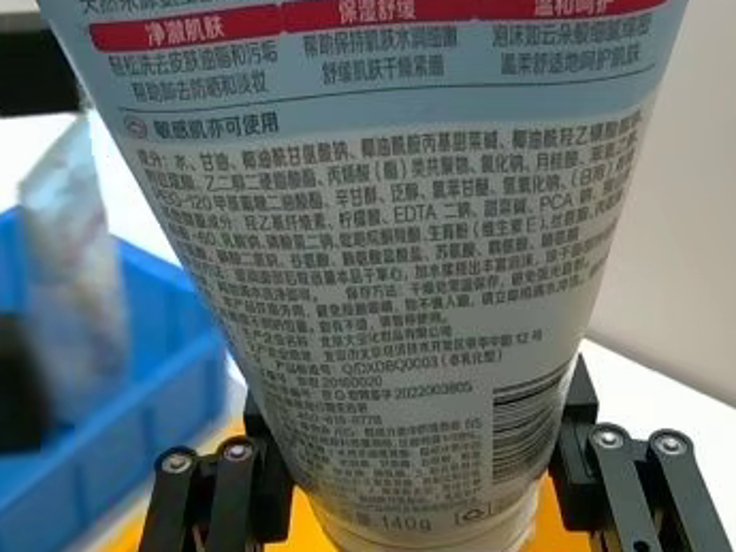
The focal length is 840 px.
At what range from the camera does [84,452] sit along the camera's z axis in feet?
1.24

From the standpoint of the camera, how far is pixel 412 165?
0.284 ft

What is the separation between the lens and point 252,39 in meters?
0.08

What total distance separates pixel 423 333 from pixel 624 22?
46 mm

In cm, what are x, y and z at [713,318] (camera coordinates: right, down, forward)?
(21.3, 2.6, 51.2)

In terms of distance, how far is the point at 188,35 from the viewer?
77 millimetres

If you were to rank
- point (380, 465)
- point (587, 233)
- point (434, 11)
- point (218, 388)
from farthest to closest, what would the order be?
point (218, 388), point (380, 465), point (587, 233), point (434, 11)

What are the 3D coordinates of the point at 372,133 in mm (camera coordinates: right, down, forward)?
(0, -14, 84)

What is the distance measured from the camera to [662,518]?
0.465 ft

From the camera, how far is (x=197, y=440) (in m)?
0.47

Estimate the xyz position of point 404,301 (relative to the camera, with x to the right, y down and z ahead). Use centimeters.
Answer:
(0.4, 0.3, 10.1)

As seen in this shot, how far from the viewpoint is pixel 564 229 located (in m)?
0.10

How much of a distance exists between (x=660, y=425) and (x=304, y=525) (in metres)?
0.23

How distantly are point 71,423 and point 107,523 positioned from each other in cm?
6.1

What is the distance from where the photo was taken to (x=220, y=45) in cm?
7.7

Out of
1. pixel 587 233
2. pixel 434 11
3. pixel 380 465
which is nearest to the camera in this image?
pixel 434 11

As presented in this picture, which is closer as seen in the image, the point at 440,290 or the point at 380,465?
the point at 440,290

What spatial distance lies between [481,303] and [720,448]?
1.488 feet

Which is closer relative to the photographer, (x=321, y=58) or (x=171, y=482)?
(x=321, y=58)

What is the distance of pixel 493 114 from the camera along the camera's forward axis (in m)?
0.08

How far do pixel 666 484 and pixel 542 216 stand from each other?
0.242 feet

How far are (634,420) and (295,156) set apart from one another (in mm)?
466

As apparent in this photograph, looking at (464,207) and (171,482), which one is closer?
(464,207)
